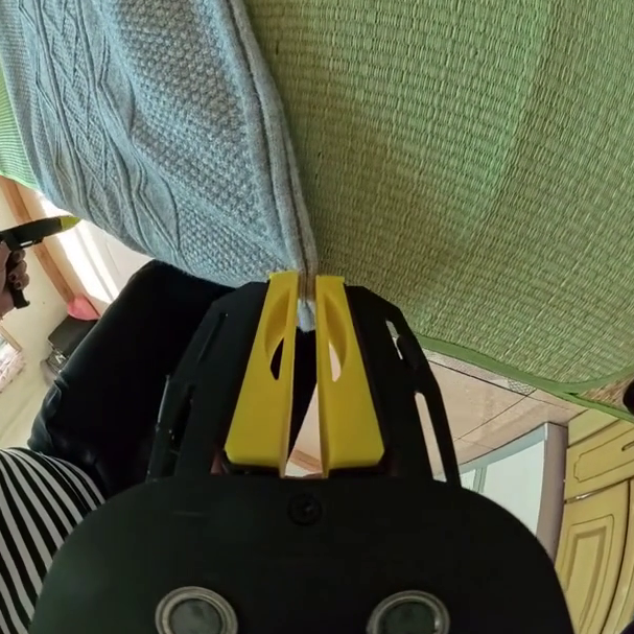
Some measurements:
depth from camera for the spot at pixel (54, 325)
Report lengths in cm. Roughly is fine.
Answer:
The z-distance from the camera to the spot at pixel (54, 325) is 312 cm.
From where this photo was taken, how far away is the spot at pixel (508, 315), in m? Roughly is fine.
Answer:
In camera coordinates, the spot at pixel (508, 315) has a depth of 0.17 m.
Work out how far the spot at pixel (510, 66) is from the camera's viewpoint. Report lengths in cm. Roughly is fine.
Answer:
The spot at pixel (510, 66) sits 8 cm from the camera.
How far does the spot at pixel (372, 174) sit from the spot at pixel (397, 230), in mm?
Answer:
The spot at pixel (397, 230) and the spot at pixel (372, 174) sit about 36 mm from each other.
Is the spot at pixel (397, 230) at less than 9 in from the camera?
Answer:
yes
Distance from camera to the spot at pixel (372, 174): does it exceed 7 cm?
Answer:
yes
